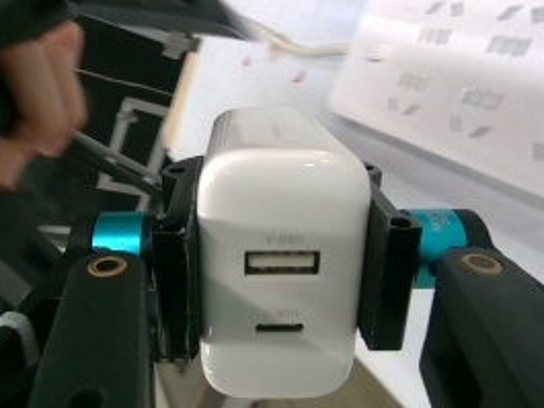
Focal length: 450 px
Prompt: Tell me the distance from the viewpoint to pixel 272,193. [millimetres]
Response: Around 86 millimetres.

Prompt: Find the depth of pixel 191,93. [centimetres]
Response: The camera is 54.4 centimetres from pixel 191,93.

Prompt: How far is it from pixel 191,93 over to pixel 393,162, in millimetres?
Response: Somewhere around 331 millimetres.

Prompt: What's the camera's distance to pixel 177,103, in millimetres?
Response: It's about 580 millimetres away.

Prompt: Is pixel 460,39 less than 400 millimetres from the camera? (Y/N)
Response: Y

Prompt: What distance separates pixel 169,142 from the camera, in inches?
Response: The depth is 22.8 inches.

